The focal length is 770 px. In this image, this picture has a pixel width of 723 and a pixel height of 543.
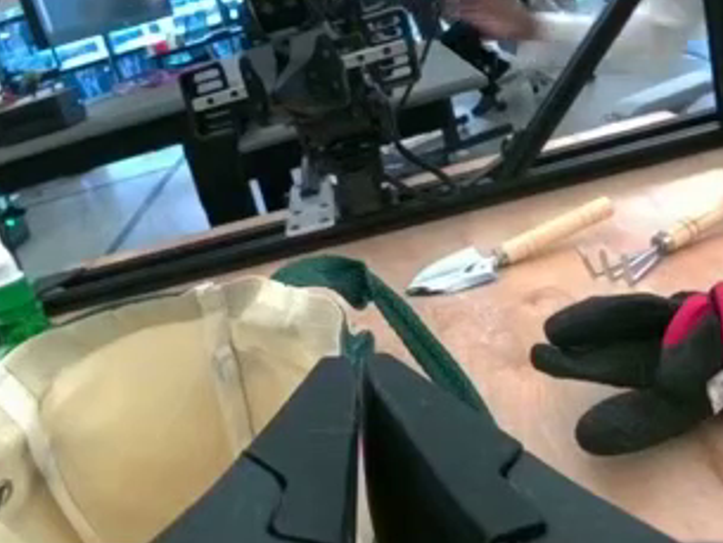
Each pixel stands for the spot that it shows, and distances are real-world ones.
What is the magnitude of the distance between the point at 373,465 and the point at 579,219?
556 millimetres

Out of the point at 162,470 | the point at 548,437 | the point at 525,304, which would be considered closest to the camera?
the point at 162,470

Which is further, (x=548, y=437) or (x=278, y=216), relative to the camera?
(x=278, y=216)

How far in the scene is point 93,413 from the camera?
0.990 ft

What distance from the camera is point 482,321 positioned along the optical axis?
0.541 metres

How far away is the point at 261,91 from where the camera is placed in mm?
562

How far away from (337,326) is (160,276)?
55.3 centimetres

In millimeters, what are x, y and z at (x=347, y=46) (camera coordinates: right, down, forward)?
(-12, -170, 576)

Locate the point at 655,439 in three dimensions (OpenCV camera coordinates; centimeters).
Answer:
(13.3, 7.6, 36.9)

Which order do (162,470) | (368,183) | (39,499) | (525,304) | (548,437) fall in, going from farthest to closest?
(368,183) → (525,304) → (548,437) → (162,470) → (39,499)

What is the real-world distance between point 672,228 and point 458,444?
539 millimetres

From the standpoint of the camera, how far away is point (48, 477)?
0.281m

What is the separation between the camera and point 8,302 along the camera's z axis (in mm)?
499

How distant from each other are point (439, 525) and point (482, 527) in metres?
0.011

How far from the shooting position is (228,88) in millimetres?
593

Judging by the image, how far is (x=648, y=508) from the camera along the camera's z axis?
1.121 ft

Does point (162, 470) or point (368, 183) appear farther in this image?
point (368, 183)

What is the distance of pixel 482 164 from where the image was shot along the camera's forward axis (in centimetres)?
82.9

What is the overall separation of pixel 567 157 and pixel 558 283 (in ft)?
0.867

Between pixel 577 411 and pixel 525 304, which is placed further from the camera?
pixel 525 304

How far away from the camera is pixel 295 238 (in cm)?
76.3

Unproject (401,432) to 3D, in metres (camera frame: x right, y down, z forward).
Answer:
(0.004, 0.017, 0.084)

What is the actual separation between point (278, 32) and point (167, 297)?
333mm
